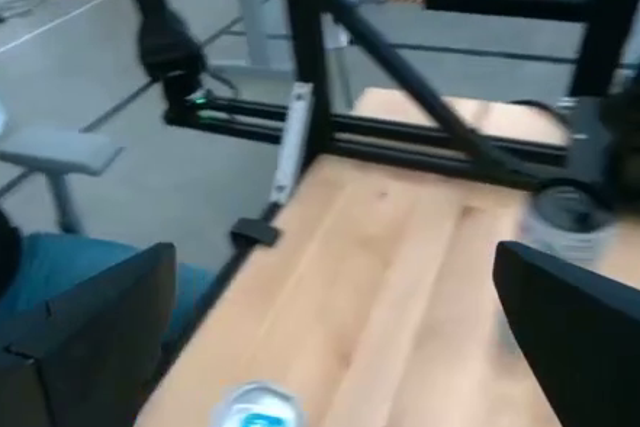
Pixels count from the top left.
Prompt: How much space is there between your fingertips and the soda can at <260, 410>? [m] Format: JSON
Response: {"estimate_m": 0.186}

